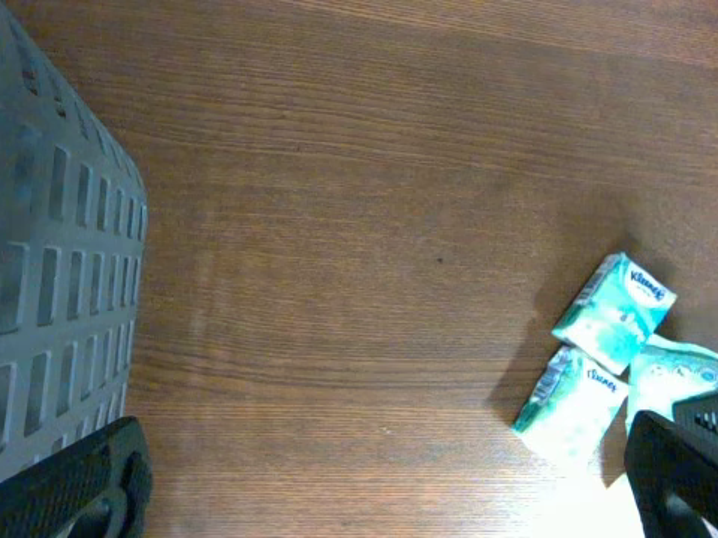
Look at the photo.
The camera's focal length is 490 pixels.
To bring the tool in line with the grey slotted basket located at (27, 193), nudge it left.
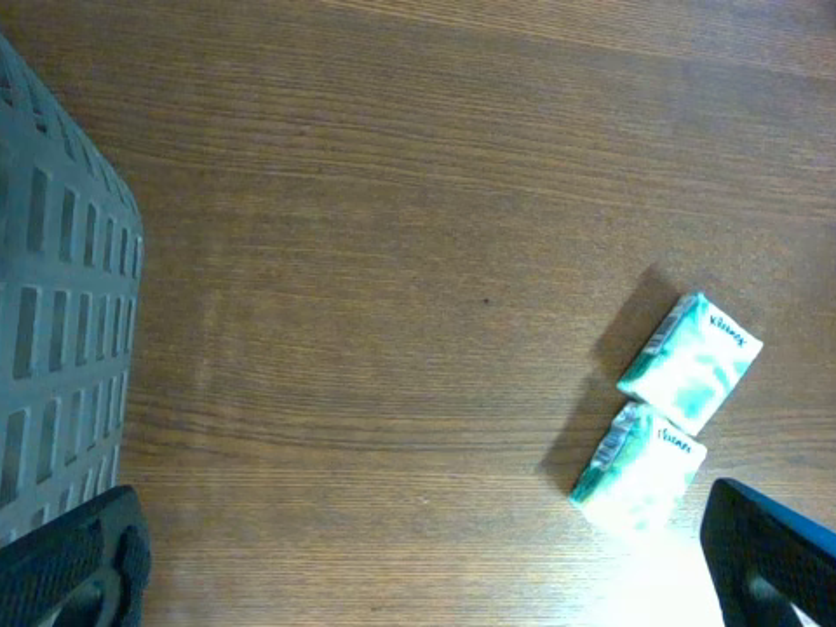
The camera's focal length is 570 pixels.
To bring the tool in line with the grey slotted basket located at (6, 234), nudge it left.
